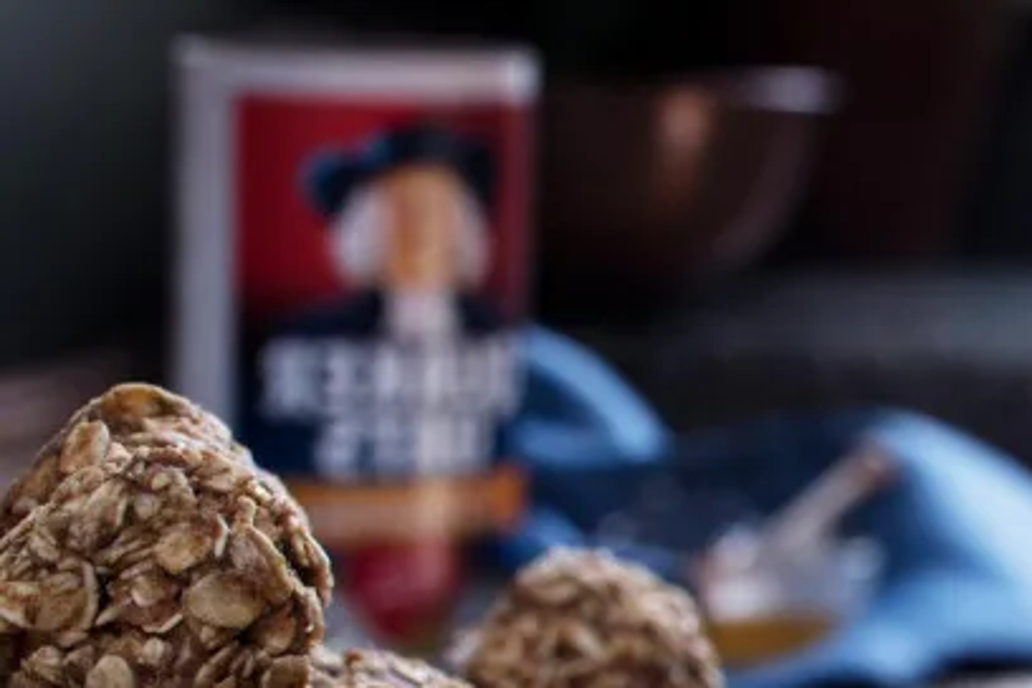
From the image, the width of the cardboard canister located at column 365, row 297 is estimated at 0.3 feet.
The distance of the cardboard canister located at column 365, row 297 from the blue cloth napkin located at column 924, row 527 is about 0.8 feet.
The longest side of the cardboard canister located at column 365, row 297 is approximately 0.5 feet.
